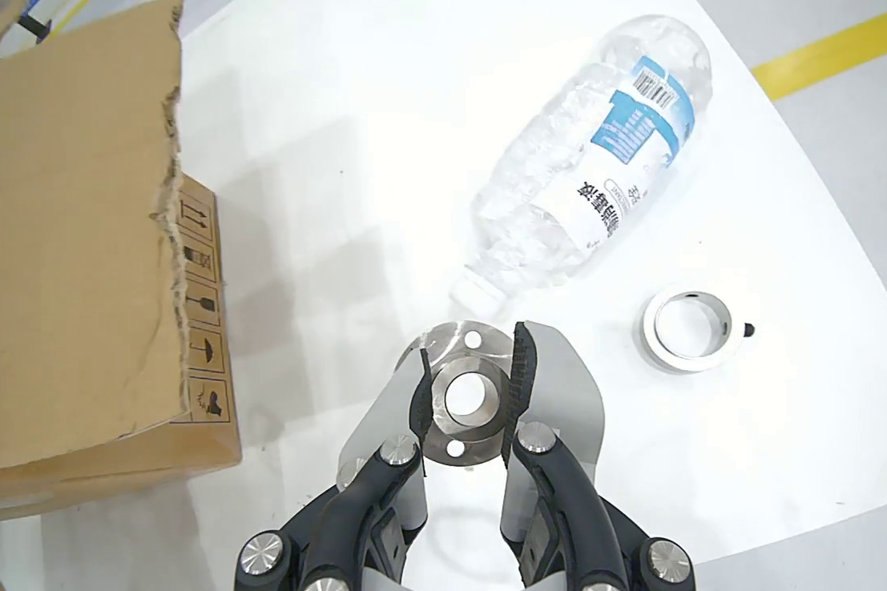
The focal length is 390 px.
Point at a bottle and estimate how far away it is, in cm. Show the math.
Pixel: (598, 169)
Endpoints: (464, 305), (701, 39)
Size in pixels = sqrt((701 - 464)^2 + (305 - 39)^2) = 356 px
Physical size: about 18.4 cm
Distance = focal length * physical size / size in pixels = 390 * 18.4 / 356 = 20.2 cm
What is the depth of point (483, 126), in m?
0.265
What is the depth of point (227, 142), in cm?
33.3
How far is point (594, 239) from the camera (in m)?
0.195
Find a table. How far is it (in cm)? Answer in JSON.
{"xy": [792, 414], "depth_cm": 19.2}
